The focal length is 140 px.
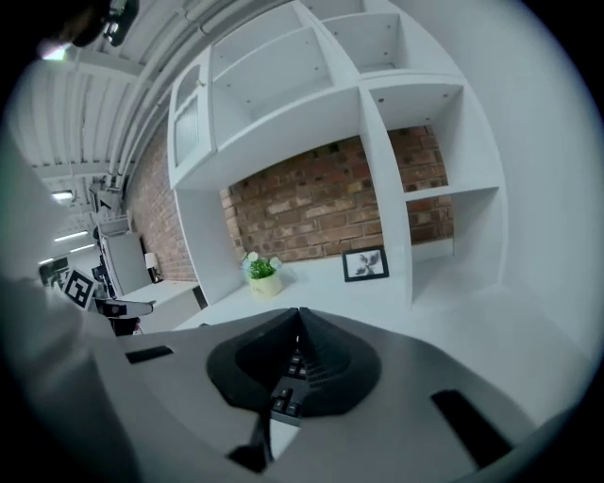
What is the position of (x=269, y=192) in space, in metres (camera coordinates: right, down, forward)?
(-0.152, -0.220, 0.656)

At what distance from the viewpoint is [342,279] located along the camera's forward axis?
518 millimetres

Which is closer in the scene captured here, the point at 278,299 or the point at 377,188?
the point at 377,188

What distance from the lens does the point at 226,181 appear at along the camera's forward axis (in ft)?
1.919

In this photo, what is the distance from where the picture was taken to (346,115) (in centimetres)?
30.6

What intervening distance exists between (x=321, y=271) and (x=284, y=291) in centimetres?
16.8

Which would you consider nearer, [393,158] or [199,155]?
[393,158]

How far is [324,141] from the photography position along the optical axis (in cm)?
44.2

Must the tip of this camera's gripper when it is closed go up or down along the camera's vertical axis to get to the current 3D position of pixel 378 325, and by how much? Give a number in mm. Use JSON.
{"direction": "down", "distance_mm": 136}

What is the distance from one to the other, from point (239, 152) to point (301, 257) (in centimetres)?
49.8

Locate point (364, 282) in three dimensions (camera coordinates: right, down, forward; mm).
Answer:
(217, 150, 451)

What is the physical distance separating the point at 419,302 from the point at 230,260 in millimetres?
764

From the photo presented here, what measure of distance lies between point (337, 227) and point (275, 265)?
29.9 cm

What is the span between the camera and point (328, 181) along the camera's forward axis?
558 mm

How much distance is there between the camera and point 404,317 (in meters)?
0.250

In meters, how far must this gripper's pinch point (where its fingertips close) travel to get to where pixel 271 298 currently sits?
0.444

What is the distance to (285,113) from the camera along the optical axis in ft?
0.884

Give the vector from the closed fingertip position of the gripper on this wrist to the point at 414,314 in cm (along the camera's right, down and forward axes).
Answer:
(25.9, 11.6, 13.7)

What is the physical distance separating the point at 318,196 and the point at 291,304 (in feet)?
1.420

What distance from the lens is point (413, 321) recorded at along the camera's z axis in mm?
229

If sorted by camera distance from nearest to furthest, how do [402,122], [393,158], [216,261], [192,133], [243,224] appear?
[393,158] < [402,122] < [192,133] < [216,261] < [243,224]

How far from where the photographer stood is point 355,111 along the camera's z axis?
29.1 cm

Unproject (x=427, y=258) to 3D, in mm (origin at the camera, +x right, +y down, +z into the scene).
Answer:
(460, 70, 413)

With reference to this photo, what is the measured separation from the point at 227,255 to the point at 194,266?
7.41 inches

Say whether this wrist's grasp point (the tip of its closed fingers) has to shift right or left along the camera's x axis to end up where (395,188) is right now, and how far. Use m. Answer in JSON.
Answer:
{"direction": "right", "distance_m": 0.189}

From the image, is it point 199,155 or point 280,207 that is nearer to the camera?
point 199,155

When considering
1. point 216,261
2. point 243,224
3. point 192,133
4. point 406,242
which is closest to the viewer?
point 406,242
